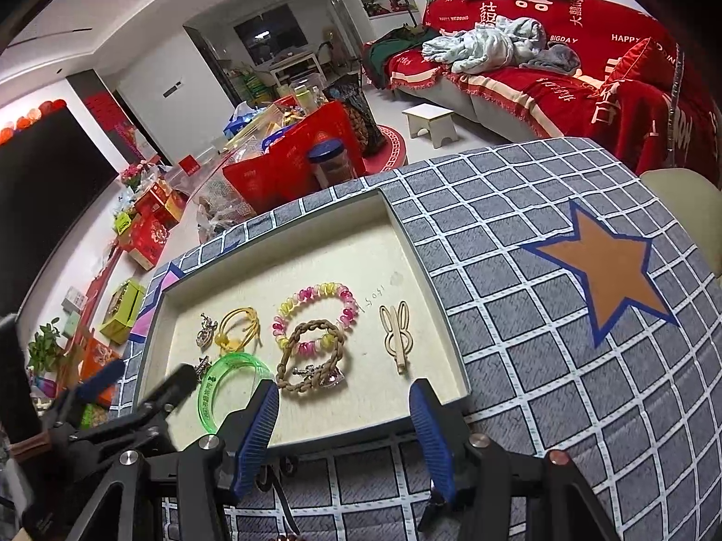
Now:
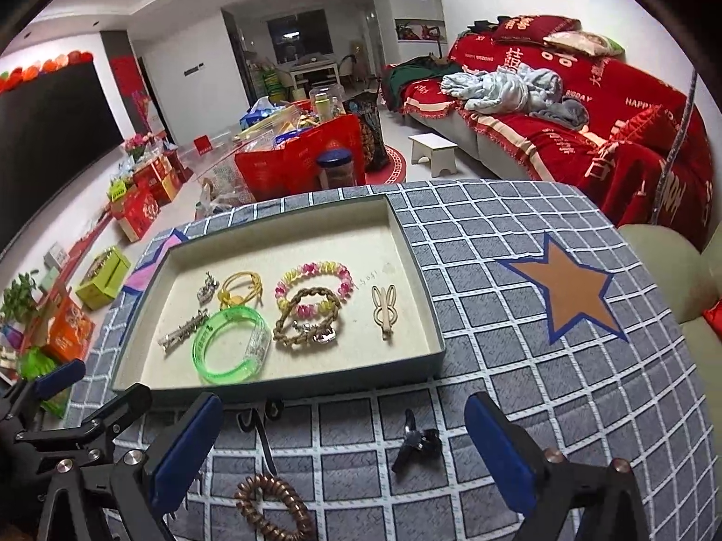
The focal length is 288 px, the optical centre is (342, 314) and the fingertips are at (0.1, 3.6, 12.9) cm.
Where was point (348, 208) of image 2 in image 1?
[342, 212]
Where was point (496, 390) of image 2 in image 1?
[535, 419]
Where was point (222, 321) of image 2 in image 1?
[224, 370]
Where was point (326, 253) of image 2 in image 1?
[324, 271]
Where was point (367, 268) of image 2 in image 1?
[372, 283]
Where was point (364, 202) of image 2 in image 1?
[357, 201]
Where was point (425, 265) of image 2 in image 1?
[439, 268]
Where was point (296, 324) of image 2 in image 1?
[298, 369]
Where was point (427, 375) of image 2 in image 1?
[454, 411]
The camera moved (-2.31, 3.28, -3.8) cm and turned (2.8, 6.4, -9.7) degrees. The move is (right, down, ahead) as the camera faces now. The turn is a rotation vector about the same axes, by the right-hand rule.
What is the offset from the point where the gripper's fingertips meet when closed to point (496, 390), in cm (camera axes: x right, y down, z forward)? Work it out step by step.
Same point in image 1: (535, 419)
Lens distortion: too large to triangulate
Estimated depth ≈ 18.3 cm
Right of the camera ≈ 11.2 cm
Down from the camera ≈ 5.5 cm
Offset = (right, down, depth) - fingertips = (11.2, 5.5, 18.3) - (0.1, 3.6, 12.9) = (11.1, 1.9, 5.4) cm
Between the fingers? no
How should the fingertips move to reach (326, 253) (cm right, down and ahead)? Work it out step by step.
Same point in image 1: (324, 271)
Lens distortion: small
Without the rotation = (324, 271) rotated by (-2.8, -6.4, 9.7) degrees = (298, 280)
Disparity in x = 298 - 326 = -28 px
Pixels from centre = 298 - 342 = -44 px
Depth = (focal length * move right - pixels from centre * move ahead) / disparity = (288 * (-2.31) - (-44) * (-3.8)) / (-28) = (-665.28 - 167.2) / (-28) = -832.48 / (-28) = 29.7 cm
Right of the camera = (x - centre x) * depth / focal length = (326 - 342) * 29.7 / 288 = -1.6 cm
Down from the camera = (y - centre y) * depth / focal length = (253 - 314) * 29.7 / 288 = -6.3 cm
Offset = (right, down, depth) - fingertips = (-1.6, -6.3, 29.7) - (0.1, 3.6, 12.9) = (-1.7, -9.9, 16.8) cm
Between the fingers? no
